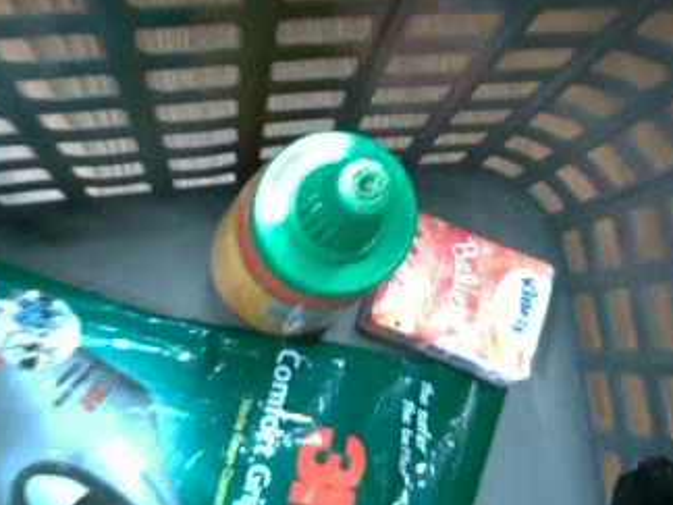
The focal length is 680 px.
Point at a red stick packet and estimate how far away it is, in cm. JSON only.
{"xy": [460, 304], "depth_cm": 28.4}
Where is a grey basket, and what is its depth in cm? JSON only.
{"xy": [649, 61], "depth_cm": 20.2}
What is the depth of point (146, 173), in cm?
26.5
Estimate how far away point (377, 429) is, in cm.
28.4
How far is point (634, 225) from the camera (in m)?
0.26
